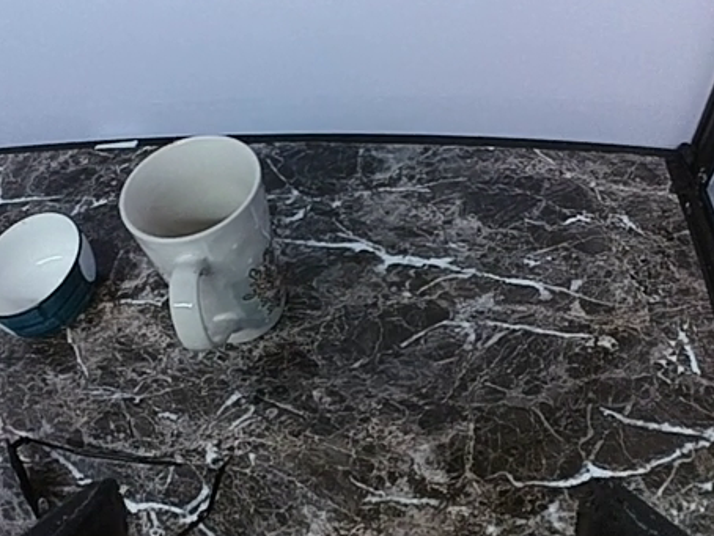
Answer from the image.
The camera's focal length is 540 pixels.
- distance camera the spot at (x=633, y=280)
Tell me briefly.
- 412 mm.
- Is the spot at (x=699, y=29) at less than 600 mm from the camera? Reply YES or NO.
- YES
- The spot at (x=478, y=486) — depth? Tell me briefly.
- The spot at (x=478, y=486) sits about 330 mm away.
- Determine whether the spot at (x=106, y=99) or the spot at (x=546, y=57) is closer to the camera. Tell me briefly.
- The spot at (x=546, y=57) is closer.
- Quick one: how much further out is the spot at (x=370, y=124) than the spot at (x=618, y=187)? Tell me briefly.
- 81 mm more distance.
